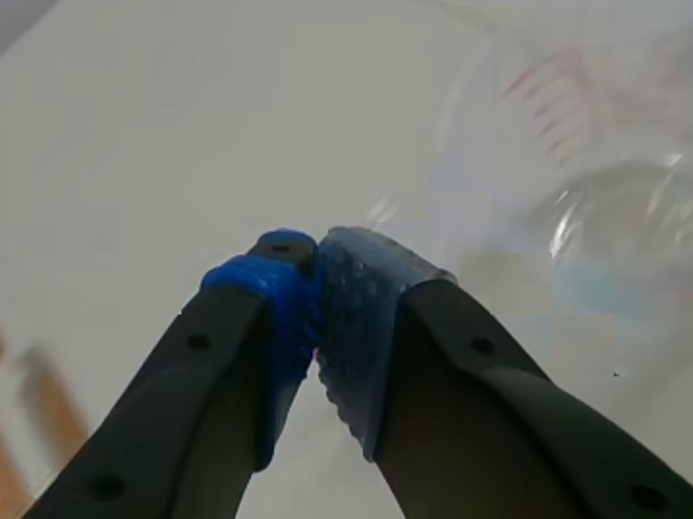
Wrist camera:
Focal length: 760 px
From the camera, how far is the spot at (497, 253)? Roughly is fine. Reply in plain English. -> About 31 cm from the camera.
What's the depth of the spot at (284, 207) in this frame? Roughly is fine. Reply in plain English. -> I'd say 35 cm.
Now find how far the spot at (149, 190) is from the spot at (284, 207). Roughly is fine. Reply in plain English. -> Looks like 8 cm.
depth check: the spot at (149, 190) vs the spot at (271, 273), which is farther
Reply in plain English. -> The spot at (149, 190) is the more distant one.
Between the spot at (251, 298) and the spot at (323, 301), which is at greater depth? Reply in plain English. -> The spot at (323, 301).
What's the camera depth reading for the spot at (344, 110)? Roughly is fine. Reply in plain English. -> Roughly 37 cm.
